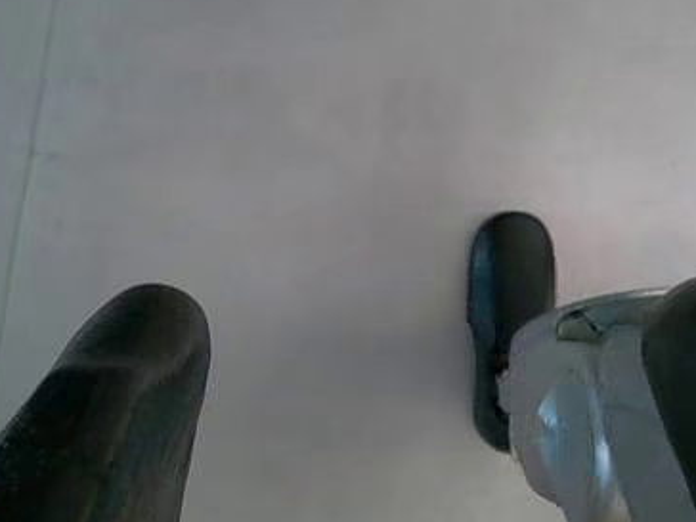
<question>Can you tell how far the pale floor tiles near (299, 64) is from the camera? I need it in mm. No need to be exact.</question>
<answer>About 613 mm</answer>
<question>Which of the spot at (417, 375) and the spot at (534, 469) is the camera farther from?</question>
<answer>The spot at (417, 375)</answer>
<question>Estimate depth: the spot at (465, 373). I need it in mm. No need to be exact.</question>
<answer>About 620 mm</answer>
